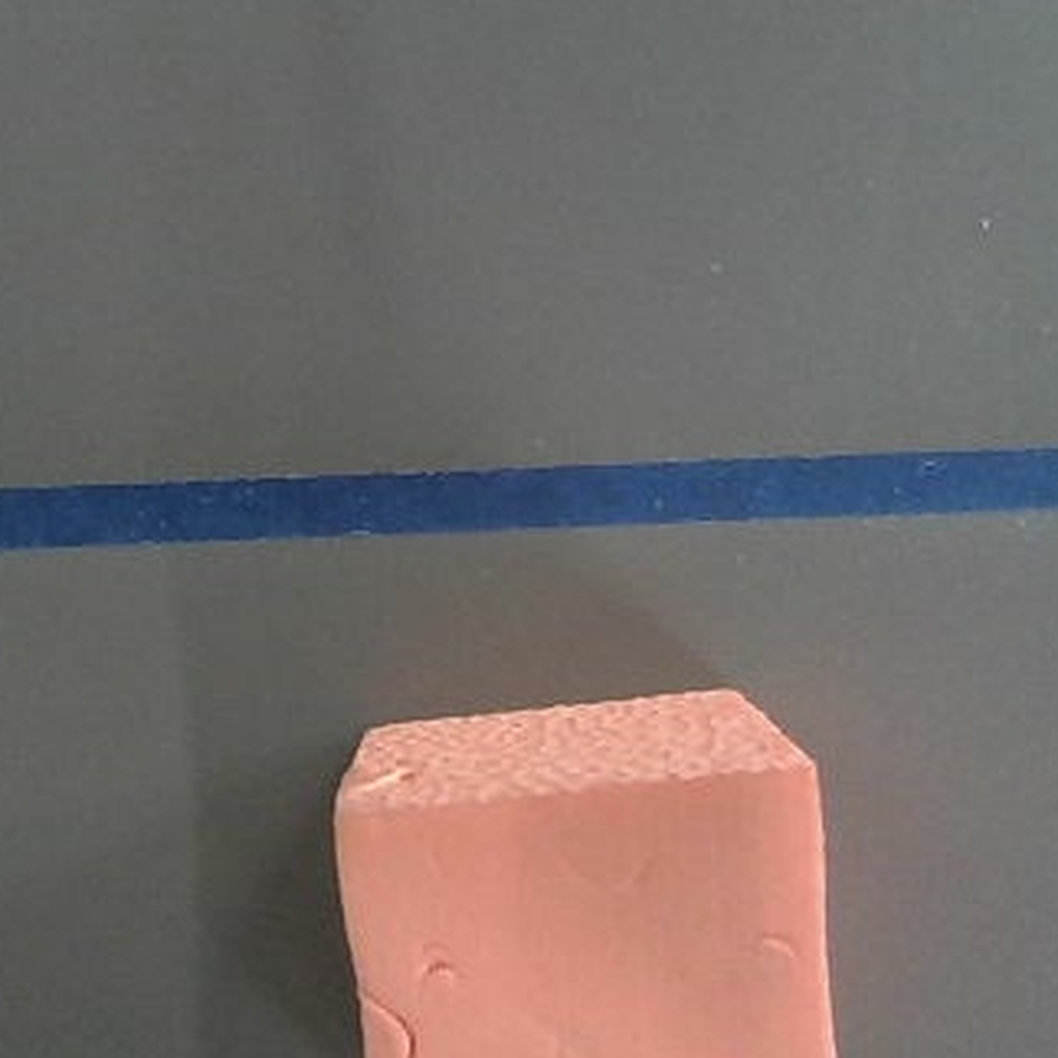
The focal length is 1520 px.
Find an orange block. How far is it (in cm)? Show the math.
Location: (584, 889)
Endpoints: (362, 990), (822, 950)
Size in the image = sqrt((822 - 362)^2 + (990 - 950)^2) = 462 px
True size ≈ 5.5 cm
Distance from the camera = focal length * true size / size in the image = 1520 * 5.5 / 462 = 18.1 cm
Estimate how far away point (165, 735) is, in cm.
24.2
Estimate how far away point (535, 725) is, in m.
0.227
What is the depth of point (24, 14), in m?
0.246
